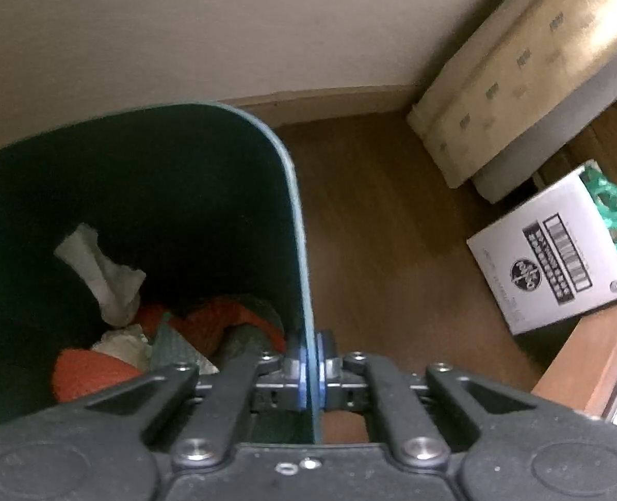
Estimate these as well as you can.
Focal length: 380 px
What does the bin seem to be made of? It seems to be made of plastic.
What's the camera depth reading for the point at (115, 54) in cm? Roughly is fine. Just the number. 31
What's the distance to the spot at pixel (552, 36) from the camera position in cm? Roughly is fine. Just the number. 40
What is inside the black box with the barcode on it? The box is white, with something shiny green at its opening.
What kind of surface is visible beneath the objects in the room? It is a brown floor that looks like wood.
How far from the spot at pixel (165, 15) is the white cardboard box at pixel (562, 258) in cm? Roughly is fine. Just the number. 63
